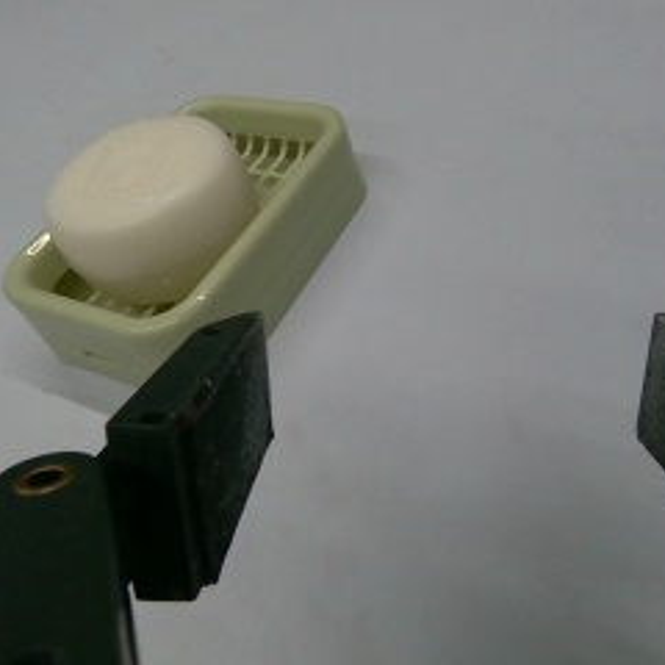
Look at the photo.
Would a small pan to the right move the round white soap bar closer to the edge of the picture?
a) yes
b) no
a
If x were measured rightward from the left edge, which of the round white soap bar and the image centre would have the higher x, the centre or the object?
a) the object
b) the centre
b
